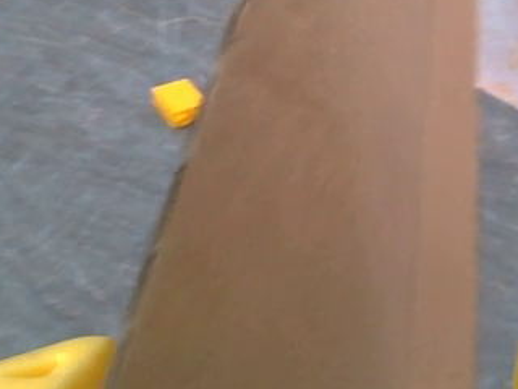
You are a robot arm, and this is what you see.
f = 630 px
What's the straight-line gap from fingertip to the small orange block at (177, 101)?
44.1 centimetres, roughly.
